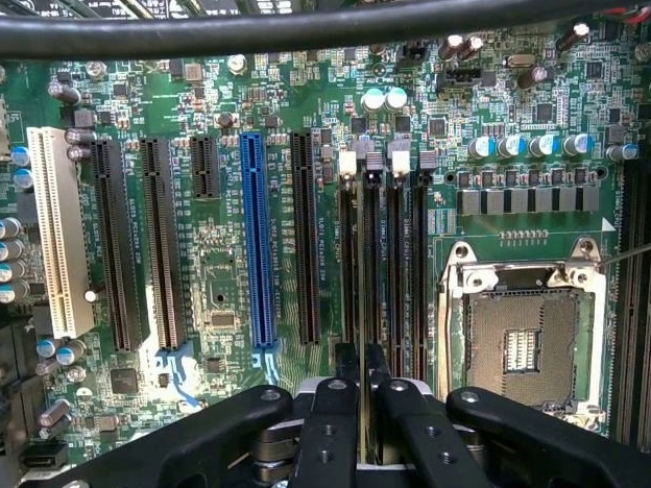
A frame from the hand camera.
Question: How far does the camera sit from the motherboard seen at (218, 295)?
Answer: 0.183 m

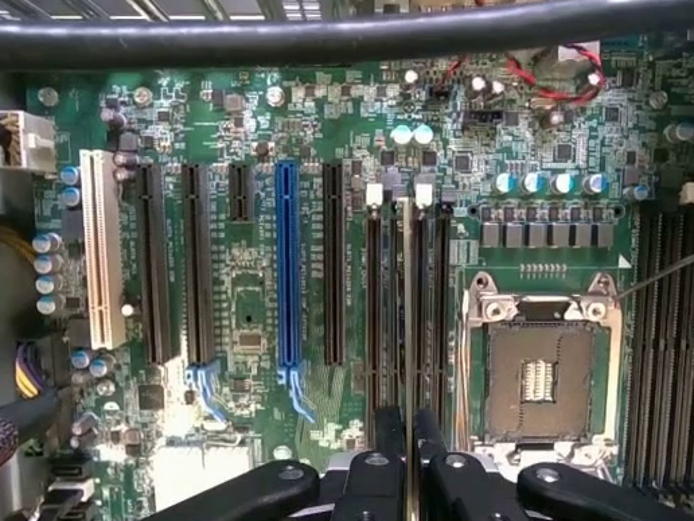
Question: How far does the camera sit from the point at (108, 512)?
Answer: 0.253 m

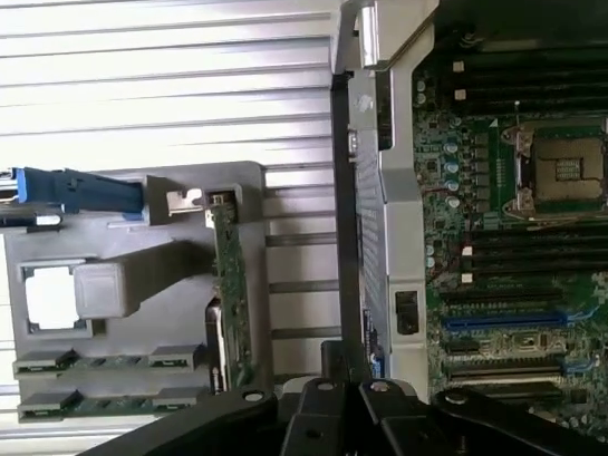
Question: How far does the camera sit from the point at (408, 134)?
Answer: 0.206 m

